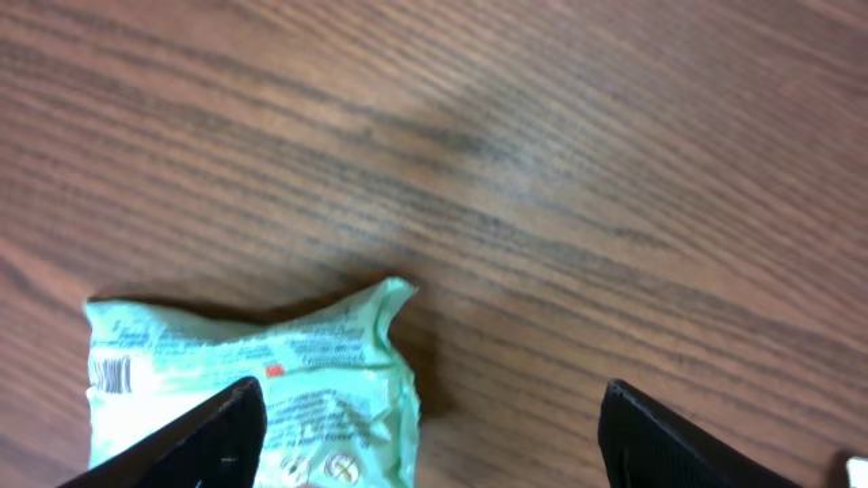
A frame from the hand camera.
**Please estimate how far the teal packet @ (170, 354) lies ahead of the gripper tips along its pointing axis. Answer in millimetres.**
49 mm

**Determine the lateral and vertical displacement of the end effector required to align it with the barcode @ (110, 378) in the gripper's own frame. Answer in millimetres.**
left: 113 mm, down: 37 mm

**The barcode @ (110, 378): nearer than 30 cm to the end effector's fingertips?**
yes

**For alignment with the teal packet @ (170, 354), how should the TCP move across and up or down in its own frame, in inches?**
left: 3.6 in, down: 1.1 in

